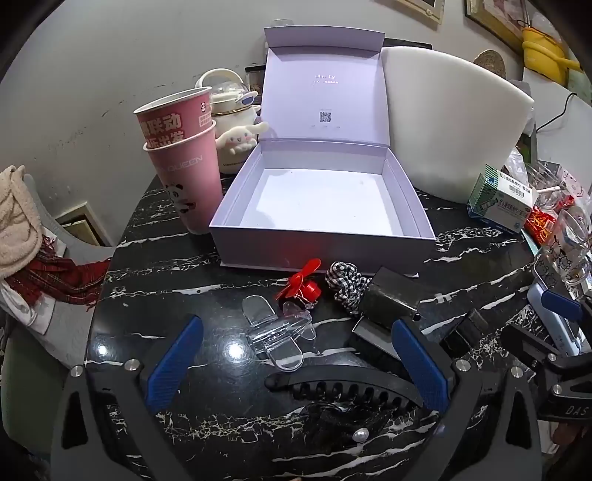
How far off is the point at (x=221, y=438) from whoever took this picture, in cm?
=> 12.8cm
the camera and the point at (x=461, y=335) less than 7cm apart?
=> no
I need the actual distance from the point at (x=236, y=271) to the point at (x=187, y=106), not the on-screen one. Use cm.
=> 18.0cm
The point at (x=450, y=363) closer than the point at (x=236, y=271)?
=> yes
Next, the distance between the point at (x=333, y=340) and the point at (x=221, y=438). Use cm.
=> 13.1cm
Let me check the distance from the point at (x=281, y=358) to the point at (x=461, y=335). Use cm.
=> 15.9cm
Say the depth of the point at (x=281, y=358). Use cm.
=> 17.7cm
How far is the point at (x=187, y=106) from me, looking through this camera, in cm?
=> 16.0cm
